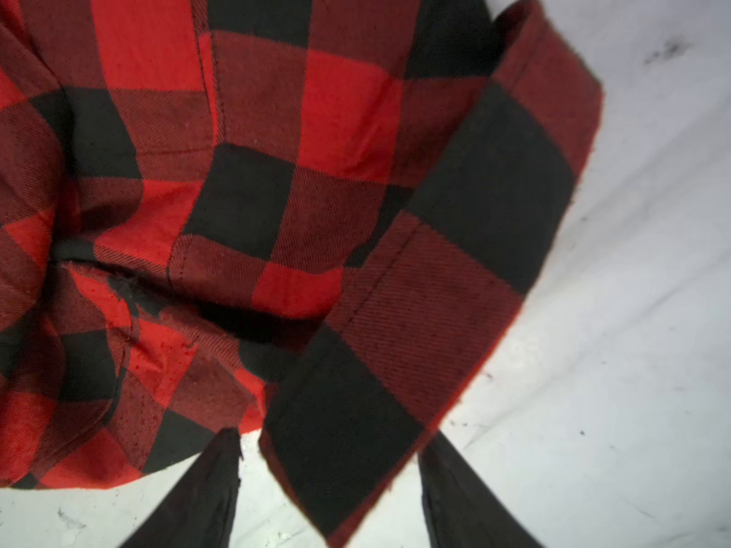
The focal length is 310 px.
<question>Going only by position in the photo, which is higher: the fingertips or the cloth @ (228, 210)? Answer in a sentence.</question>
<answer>In the photo, the cloth @ (228, 210) appears higher than the fingertips.</answer>
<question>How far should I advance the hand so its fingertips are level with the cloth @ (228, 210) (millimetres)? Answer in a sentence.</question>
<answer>In the gripper's forward direction, the gap from the tips to the cloth @ (228, 210) measures 69 mm.</answer>
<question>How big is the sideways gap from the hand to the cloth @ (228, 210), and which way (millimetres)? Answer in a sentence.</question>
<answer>To line the gripper up with the cloth @ (228, 210), it needs to move 41 mm left.</answer>
